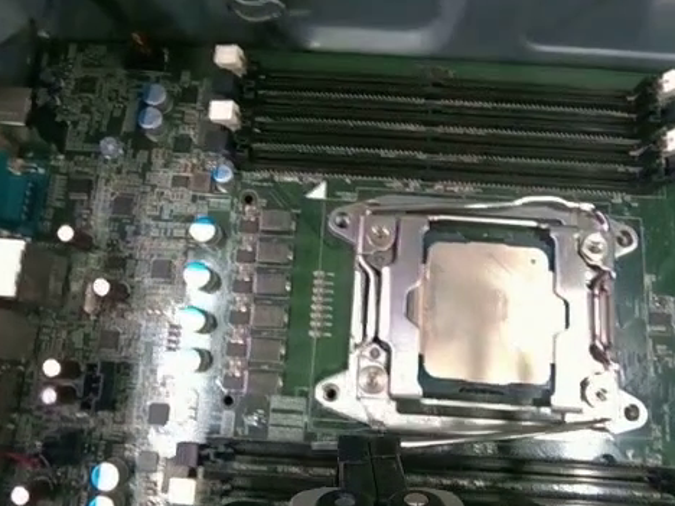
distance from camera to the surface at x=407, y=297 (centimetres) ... 18.1
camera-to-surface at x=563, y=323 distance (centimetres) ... 17.9
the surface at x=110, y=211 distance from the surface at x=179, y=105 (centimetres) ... 4.4
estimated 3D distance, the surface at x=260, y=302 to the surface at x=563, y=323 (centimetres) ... 9.6
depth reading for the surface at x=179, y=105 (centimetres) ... 20.1
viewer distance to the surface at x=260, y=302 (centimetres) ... 18.5
